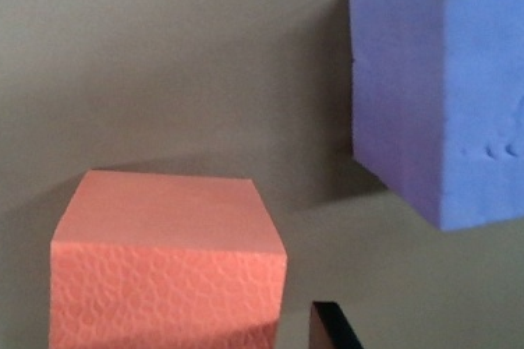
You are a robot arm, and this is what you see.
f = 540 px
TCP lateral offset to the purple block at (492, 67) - right by 8 cm
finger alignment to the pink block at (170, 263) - right by 1 cm, up by 3 cm
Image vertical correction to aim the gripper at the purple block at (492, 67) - up
